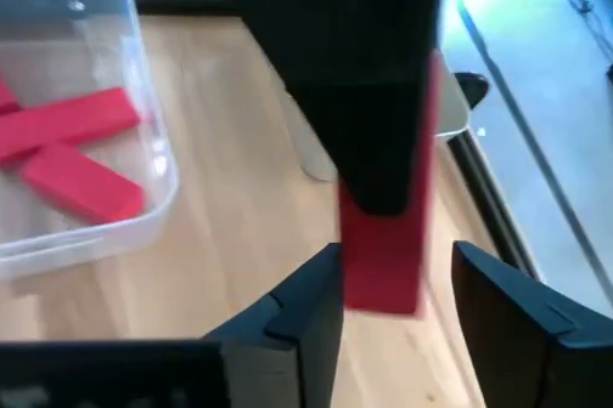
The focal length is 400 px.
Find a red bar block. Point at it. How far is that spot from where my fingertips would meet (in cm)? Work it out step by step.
Where the fingertips would meet: at (403, 258), depth ≈ 10.9 cm
Red bar block: at (63, 176), depth ≈ 24.5 cm
Forward = object depth − fingertip depth = 24.5 − 10.9 = 13.6 cm
Right of the fingertips ≈ -20.0 cm
Down from the fingertips ≈ -2.7 cm
Total distance = √(forward² + right² + down²) = √(13.6² + (-20.0)² + (-2.7)²) = 24.3 cm
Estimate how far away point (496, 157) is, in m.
1.69
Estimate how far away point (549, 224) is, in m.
1.66
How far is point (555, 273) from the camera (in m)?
1.55
